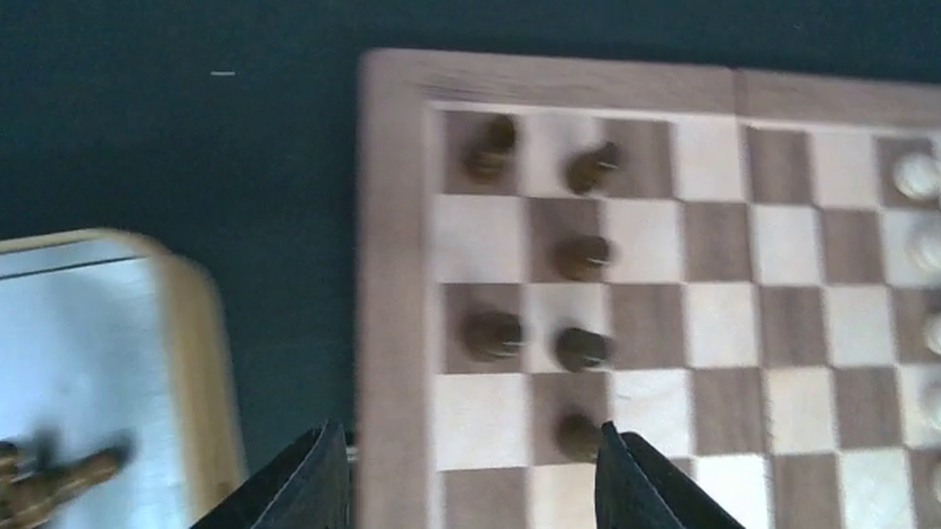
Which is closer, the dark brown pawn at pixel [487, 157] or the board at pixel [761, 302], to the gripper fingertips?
The dark brown pawn.
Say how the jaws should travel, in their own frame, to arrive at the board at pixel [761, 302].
10.6 cm to the right, 4.4 cm down, 12.6 cm forward.
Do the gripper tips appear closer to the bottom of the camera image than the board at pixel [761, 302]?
Yes.
